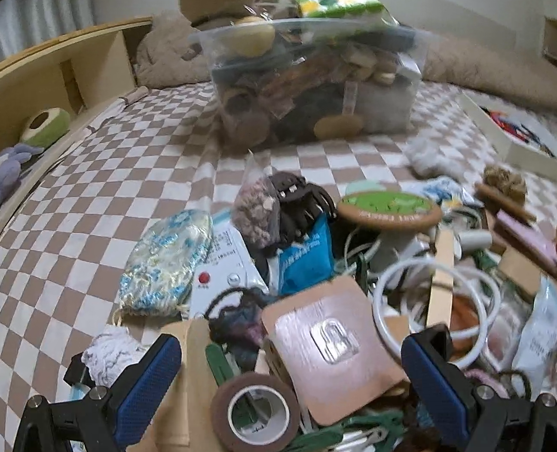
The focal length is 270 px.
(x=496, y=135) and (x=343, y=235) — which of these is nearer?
(x=343, y=235)

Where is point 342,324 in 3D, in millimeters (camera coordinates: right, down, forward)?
(35, 54, 135)

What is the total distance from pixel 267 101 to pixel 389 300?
0.982 ft

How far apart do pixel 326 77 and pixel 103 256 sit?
359 mm

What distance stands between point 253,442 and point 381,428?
0.226 feet

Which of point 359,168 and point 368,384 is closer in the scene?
point 368,384

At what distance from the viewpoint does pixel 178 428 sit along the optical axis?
0.09 metres

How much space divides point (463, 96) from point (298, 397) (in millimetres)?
746

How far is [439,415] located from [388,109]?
1.426 feet

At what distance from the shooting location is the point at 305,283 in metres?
0.17

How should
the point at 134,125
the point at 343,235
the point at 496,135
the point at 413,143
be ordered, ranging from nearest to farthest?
the point at 343,235
the point at 413,143
the point at 496,135
the point at 134,125

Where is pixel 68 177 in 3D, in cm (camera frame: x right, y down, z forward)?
(-38.7, -10.6, 37.2)

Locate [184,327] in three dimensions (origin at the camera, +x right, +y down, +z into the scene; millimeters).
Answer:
(-52, 53, 129)

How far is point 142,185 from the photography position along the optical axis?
0.33 metres

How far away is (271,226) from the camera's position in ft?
0.70

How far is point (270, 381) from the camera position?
0.11 meters

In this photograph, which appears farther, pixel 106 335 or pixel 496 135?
pixel 496 135

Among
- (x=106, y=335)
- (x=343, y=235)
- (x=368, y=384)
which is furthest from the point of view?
(x=343, y=235)

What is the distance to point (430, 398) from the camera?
6.8 centimetres

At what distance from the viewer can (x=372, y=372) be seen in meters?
0.12

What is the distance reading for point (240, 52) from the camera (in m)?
0.28

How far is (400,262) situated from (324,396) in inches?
3.87

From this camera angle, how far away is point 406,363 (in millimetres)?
93
